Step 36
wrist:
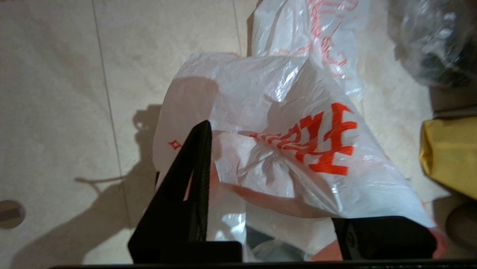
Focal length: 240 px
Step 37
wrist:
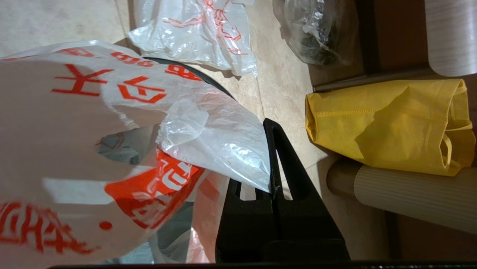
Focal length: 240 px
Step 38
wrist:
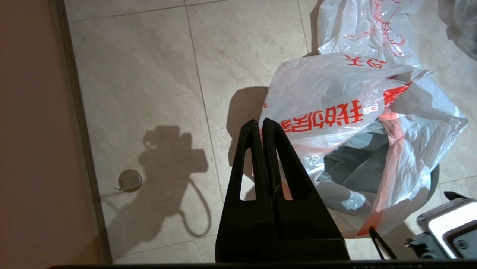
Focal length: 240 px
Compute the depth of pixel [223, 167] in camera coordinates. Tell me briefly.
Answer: Somewhere near 25.1 in.
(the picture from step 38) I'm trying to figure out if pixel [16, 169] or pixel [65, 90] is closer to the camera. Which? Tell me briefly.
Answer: Closer: pixel [16, 169]
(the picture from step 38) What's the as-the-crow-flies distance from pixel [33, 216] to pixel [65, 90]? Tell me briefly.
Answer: About 11.7 in.
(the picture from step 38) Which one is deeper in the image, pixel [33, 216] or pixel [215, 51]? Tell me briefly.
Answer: I think pixel [215, 51].
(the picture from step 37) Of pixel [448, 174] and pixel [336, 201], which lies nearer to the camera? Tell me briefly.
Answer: Pixel [448, 174], by the look of it.
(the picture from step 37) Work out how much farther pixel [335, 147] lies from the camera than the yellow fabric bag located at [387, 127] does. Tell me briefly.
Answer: 5.0 in.
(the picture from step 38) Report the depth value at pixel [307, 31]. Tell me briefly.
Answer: Somewhere near 26.4 in.
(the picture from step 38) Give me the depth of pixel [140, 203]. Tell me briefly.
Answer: Around 24.4 in.
